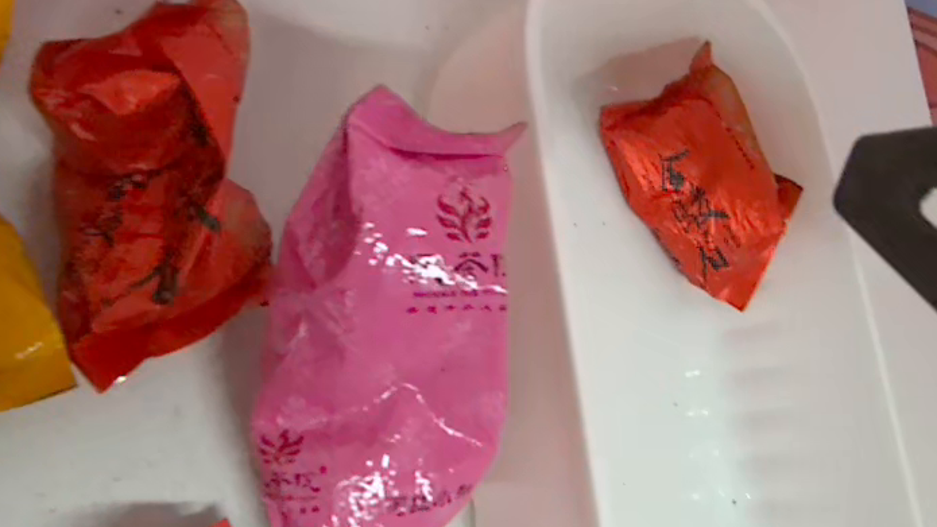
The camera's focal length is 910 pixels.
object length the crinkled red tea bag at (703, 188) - 0.077 m
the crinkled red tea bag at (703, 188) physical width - 0.051 m
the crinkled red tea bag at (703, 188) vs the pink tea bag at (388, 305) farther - the crinkled red tea bag
